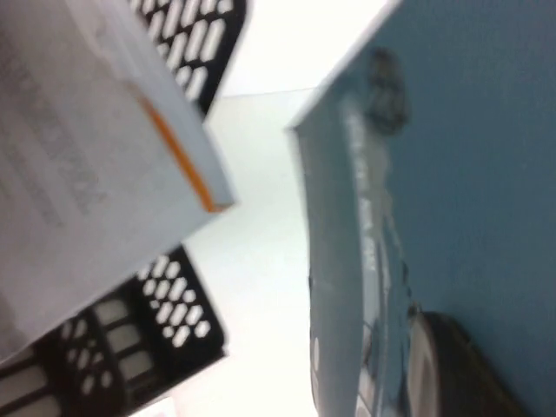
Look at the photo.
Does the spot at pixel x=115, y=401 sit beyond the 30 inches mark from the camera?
no
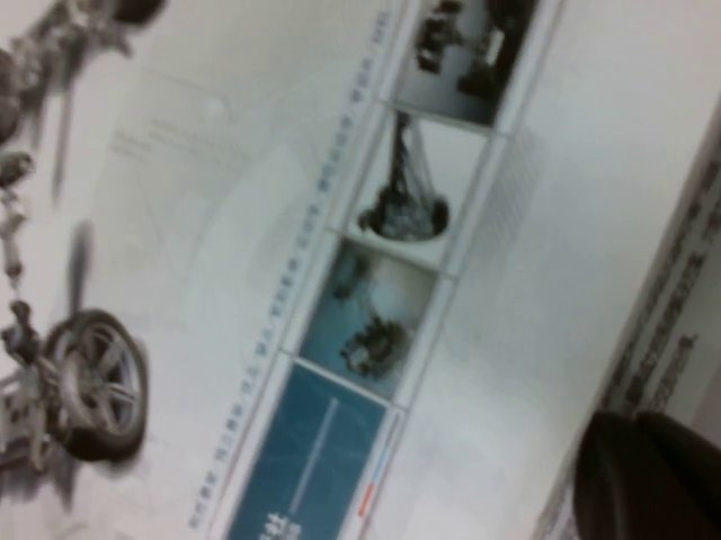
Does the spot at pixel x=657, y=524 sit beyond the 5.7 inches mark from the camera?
no
